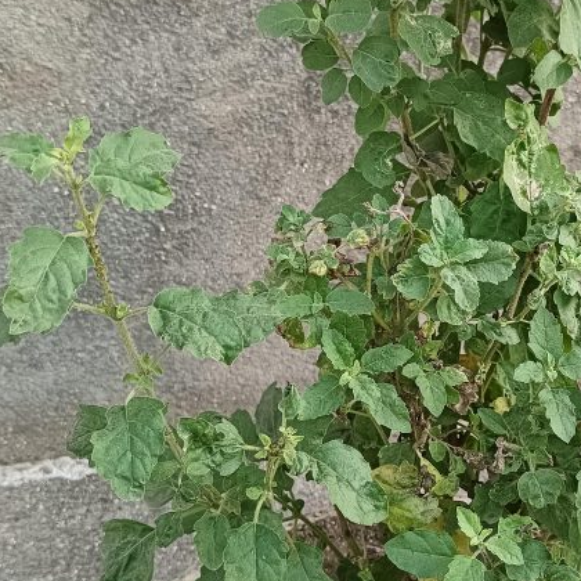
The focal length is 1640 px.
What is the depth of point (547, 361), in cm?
71.5
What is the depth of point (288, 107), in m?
0.960
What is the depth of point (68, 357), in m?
0.960
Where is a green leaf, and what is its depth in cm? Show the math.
Pixel: (220, 318)
Edges: (150, 324), (307, 310)
Size in the image = sqrt((307 - 150)**2 + (324 - 310)**2) = 158 px
Real size ~ 6.5 cm
Distance from the camera = focal length * real size / size in the image = 1640 * 6.5 / 158 = 67.5 cm
